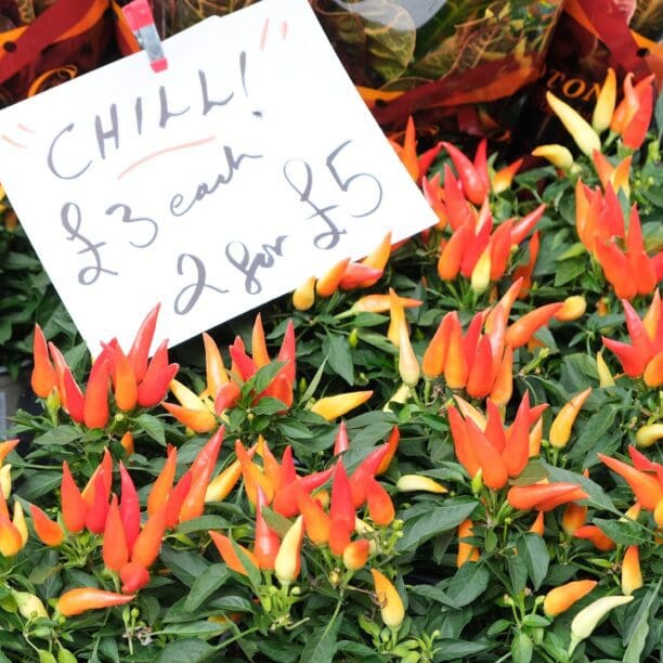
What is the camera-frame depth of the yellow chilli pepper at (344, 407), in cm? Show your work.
Edge pixels: (310, 409), (372, 394)
Physical size across the view ~ 5.9 cm
Size in pixels = sqrt((372 - 310)**2 + (409 - 394)**2) = 64 px
Focal length ~ 1110 px
Distance = focal length * physical size / size in pixels = 1110 * 5.9 / 64 = 102.3 cm
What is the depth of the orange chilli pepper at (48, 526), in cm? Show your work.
Edge pixels: (28, 507), (64, 536)
Physical size across the view ~ 3.5 cm
Size in pixels = sqrt((64 - 28)**2 + (536 - 507)**2) = 46 px
Distance = focal length * physical size / size in pixels = 1110 * 3.5 / 46 = 84.5 cm
